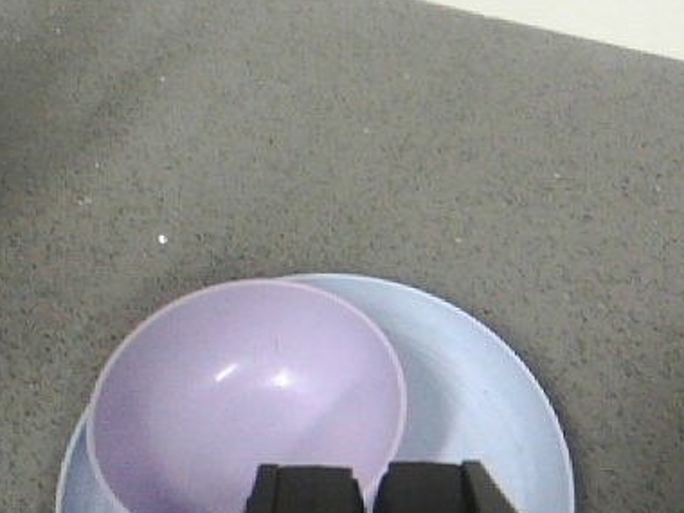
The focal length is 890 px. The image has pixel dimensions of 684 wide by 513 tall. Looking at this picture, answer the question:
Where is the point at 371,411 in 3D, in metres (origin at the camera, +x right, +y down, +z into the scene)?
(0.014, 0.069, 0.395)

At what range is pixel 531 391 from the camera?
0.405 metres

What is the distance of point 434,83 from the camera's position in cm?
59.6

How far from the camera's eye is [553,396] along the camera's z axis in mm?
432

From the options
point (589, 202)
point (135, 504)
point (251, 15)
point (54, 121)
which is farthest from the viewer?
point (251, 15)

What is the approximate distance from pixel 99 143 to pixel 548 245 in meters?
0.282

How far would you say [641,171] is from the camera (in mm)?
535

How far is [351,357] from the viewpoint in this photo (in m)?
0.406

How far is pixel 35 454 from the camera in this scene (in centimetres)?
42.4

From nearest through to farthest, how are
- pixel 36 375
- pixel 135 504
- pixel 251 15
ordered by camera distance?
pixel 135 504 < pixel 36 375 < pixel 251 15

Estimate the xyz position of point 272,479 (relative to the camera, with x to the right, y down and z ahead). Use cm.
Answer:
(-0.8, 2.7, 10.8)

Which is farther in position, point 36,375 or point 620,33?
point 620,33

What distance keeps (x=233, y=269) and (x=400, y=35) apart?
0.235m

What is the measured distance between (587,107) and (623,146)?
41 millimetres

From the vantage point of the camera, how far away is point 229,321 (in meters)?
0.415

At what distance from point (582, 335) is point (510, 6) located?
0.914ft

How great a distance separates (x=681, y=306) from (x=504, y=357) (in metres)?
0.116

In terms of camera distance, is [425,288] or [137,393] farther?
[425,288]

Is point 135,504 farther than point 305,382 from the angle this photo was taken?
No

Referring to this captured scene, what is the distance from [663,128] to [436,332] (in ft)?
0.753

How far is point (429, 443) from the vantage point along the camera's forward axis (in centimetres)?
41.1

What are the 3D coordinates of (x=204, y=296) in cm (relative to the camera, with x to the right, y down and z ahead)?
(-6.2, 1.8, 40.7)

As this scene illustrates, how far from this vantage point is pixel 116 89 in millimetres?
602
